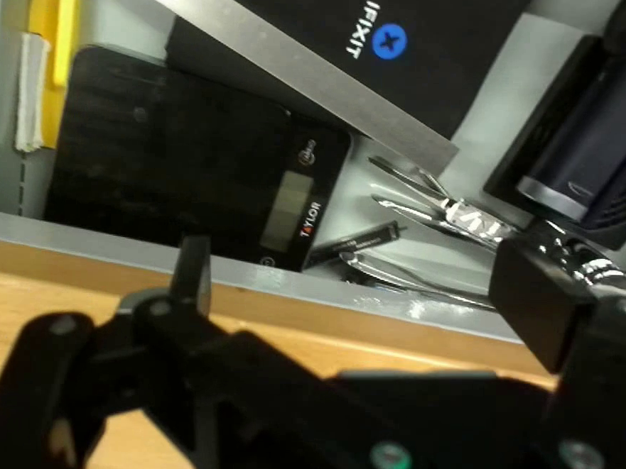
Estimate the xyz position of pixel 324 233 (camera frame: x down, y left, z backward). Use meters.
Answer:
(-0.001, -0.008, -0.422)

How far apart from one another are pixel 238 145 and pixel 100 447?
21.1 cm

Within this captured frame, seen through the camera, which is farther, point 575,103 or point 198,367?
point 575,103

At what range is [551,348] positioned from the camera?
0.139m

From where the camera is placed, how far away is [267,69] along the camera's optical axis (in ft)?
1.107

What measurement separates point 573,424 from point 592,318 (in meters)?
0.050

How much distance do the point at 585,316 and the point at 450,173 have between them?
0.966 ft

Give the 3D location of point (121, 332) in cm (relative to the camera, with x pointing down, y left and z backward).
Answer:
(2.1, 4.2, -11.1)

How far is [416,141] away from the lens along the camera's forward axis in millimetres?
359

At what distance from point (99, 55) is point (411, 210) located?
251 millimetres

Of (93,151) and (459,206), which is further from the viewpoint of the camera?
(459,206)

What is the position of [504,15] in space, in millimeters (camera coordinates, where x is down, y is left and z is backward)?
(-138, -119, -340)

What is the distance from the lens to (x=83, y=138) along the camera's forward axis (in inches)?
13.48

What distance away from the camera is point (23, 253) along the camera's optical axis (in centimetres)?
27.1

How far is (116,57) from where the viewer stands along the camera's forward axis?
1.073ft

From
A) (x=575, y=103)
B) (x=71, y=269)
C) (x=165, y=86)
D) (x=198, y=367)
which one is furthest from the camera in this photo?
(x=575, y=103)

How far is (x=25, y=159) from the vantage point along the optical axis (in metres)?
0.363

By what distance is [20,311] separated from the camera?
255 mm

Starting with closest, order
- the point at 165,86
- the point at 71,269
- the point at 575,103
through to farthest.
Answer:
the point at 71,269, the point at 165,86, the point at 575,103

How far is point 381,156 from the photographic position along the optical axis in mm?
400

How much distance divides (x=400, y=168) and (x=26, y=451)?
1.181 feet

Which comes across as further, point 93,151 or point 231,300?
point 93,151

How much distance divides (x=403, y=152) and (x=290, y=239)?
0.347 feet
